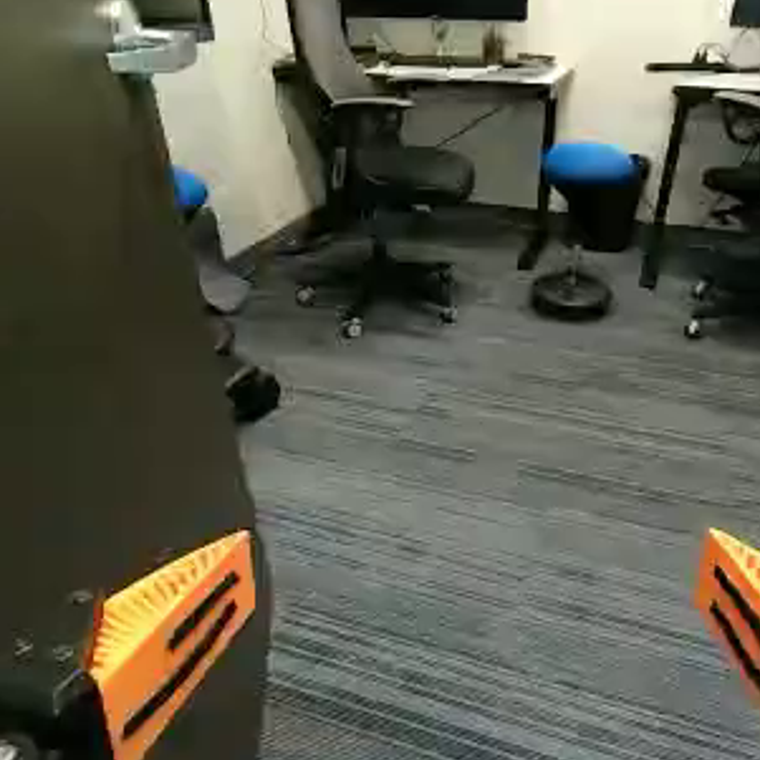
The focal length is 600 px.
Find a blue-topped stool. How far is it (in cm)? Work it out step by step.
Pixel: (597, 178)
Endpoints: (581, 318), (598, 143)
Size in pixels = √((598 − 581)² + (318 − 143)²) = 176 px
Actual size ≈ 61.1 cm
Distance = focal length × actual size ÷ size in pixels = 600 × 61.1 ÷ 176 = 208.3 cm
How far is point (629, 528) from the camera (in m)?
1.43
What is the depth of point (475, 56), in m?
2.77
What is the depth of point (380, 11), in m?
2.59
